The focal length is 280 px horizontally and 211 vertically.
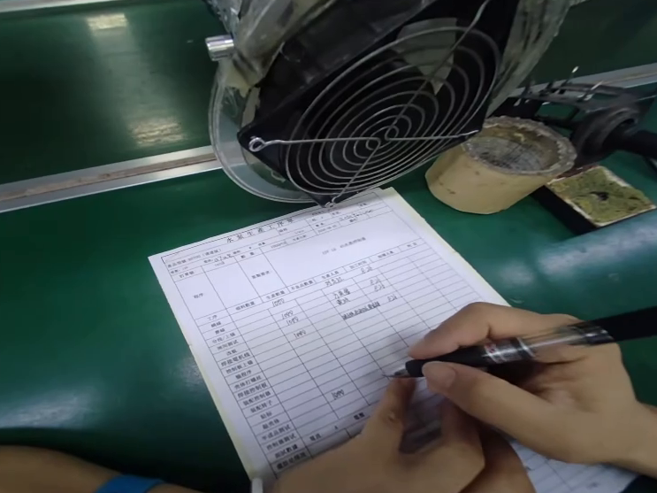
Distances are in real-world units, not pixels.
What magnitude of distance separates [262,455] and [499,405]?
0.428 ft

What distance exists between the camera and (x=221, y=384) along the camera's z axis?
156mm

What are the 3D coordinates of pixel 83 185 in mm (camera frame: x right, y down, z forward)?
(-215, -71, 228)

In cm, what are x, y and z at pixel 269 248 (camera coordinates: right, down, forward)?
(-4.8, 0.3, 21.8)

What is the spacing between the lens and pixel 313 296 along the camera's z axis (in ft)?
0.660

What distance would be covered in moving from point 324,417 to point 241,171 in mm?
208

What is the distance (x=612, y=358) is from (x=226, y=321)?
19.6cm

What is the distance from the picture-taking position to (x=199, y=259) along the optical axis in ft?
0.660

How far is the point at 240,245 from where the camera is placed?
0.706ft

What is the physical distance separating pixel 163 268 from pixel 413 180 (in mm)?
237

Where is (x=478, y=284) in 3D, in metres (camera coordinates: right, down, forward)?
(0.110, 0.039, 0.227)

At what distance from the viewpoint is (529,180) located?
0.229 meters

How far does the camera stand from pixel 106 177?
23.4 centimetres

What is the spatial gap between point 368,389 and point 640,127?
306mm

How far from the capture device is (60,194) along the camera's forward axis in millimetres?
222

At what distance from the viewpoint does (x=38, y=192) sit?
0.706 ft

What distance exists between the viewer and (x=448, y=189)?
0.855 ft
